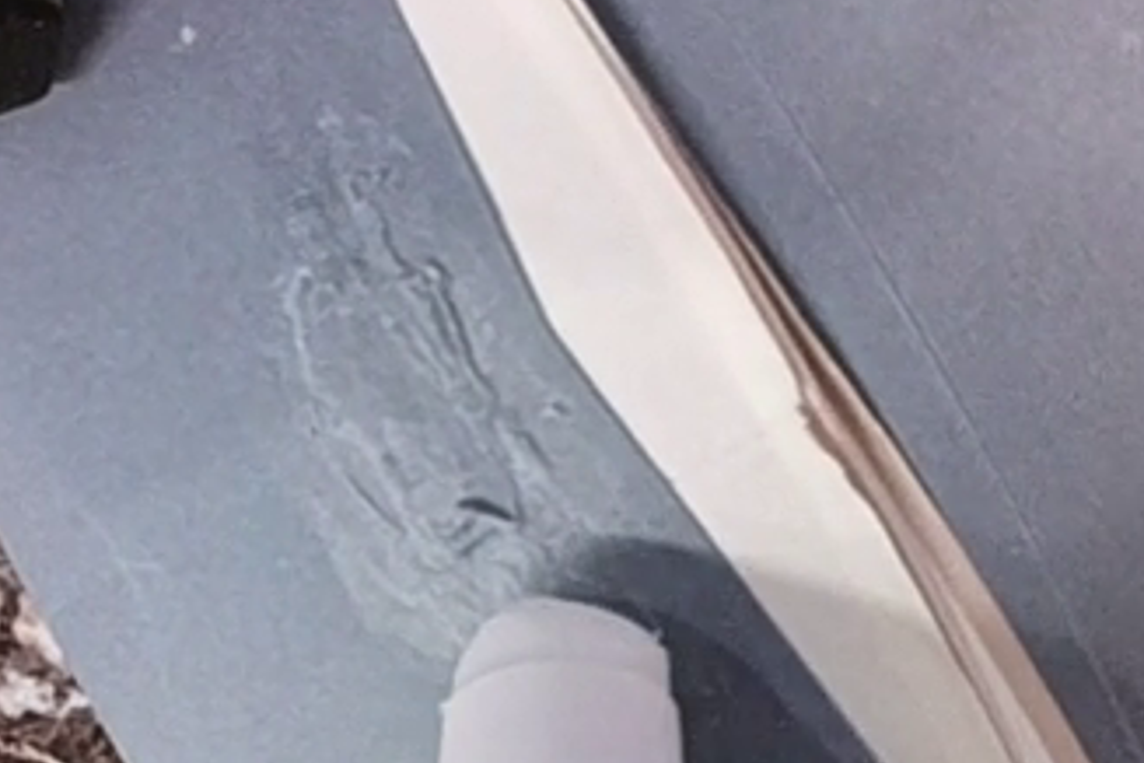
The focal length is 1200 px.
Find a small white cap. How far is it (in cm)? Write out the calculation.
Location: (558, 715)
Edges: (447, 725), (678, 721)
Span in the image = sqrt((678 - 447)^2 + (725 - 721)^2) = 231 px
Physical span ≈ 1.8 cm
Depth = focal length * physical span / span in the image = 1200 * 1.8 / 231 = 9.4 cm
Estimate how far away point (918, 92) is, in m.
0.094
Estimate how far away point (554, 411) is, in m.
0.113
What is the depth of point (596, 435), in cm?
11.2
